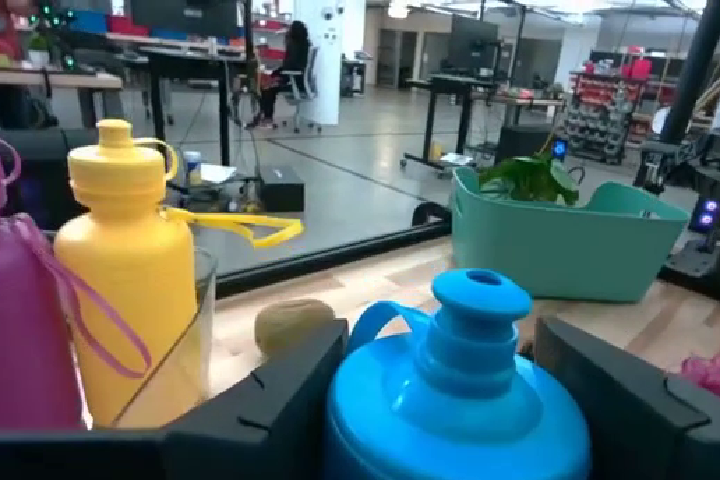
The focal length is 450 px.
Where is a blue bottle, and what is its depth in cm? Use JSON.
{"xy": [463, 405], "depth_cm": 7.1}
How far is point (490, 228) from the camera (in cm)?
50.9
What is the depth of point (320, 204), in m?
3.53
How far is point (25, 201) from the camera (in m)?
2.21
